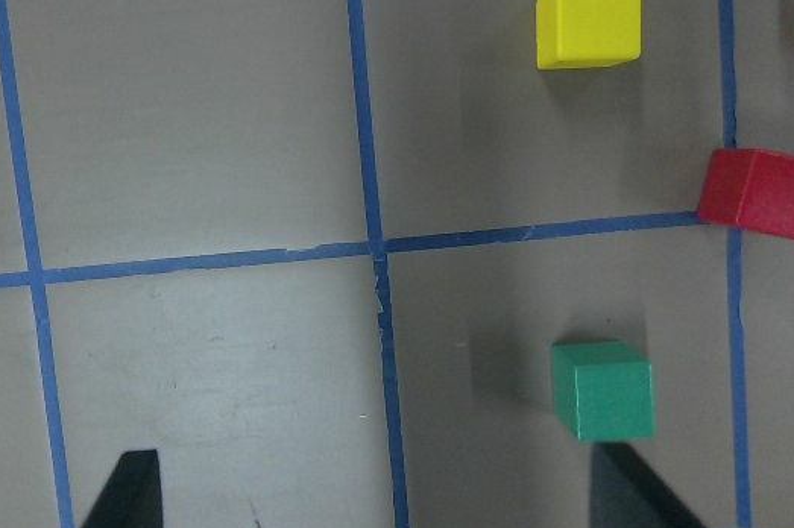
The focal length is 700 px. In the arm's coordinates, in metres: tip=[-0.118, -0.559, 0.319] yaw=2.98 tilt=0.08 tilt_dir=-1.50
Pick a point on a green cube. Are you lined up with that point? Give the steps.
Green cube: at (603, 380)
Going straight down, the gripper lands at: (346, 275)
Error right in the picture ~ 0.157 m
Error up in the picture ~ -0.064 m
Picture right, in the arm's axes = (cos(yaw), sin(yaw)) = (cos(2.98), sin(2.98)) = (-0.987, 0.161)
Picture up, in the arm's axes = (-sin(yaw), cos(yaw)) = (-0.161, -0.987)
Move = error right * picture right + error up * picture up = 0.157 * (-0.987, 0.161) + (-0.064) * (-0.161, -0.987) = (-0.145, 0.088) m
New position = tip + move = (-0.118, -0.559) + (-0.145, 0.088) = (-0.263, -0.471) m
Distance to move = sqrt((-0.145)**2 + 0.088**2) = 0.170 m
Lined up (within 0.02 m)? 0.170 >= 0.02, so no
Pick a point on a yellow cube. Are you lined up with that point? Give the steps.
Yellow cube: at (589, 15)
Going straight down, the gripper lands at: (346, 275)
Error right in the picture ~ 0.147 m
Error up in the picture ~ 0.159 m
Picture right, in the arm's axes = (cos(yaw), sin(yaw)) = (cos(2.98), sin(2.98)) = (-0.987, 0.161)
Picture up, in the arm's axes = (-sin(yaw), cos(yaw)) = (-0.161, -0.987)
Move = error right * picture right + error up * picture up = 0.147 * (-0.987, 0.161) + 0.159 * (-0.161, -0.987) = (-0.171, -0.133) m
New position = tip + move = (-0.118, -0.559) + (-0.171, -0.133) = (-0.289, -0.692) m
Distance to move = sqrt((-0.171)**2 + (-0.133)**2) = 0.217 m
Lined up (within 0.02 m)? 0.217 >= 0.02, so no
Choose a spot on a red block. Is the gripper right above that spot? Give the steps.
Red block: at (752, 182)
Going straight down, the gripper lands at: (346, 275)
Error right in the picture ~ 0.246 m
Error up in the picture ~ 0.057 m
Picture right, in the arm's axes = (cos(yaw), sin(yaw)) = (cos(2.98), sin(2.98)) = (-0.987, 0.161)
Picture up, in the arm's axes = (-sin(yaw), cos(yaw)) = (-0.161, -0.987)
Move = error right * picture right + error up * picture up = 0.246 * (-0.987, 0.161) + 0.057 * (-0.161, -0.987) = (-0.252, -0.017) m
New position = tip + move = (-0.118, -0.559) + (-0.252, -0.017) = (-0.370, -0.576) m
Distance to move = sqrt((-0.252)**2 + (-0.017)**2) = 0.253 m
Lined up (within 0.02 m)? 0.253 >= 0.02, so no
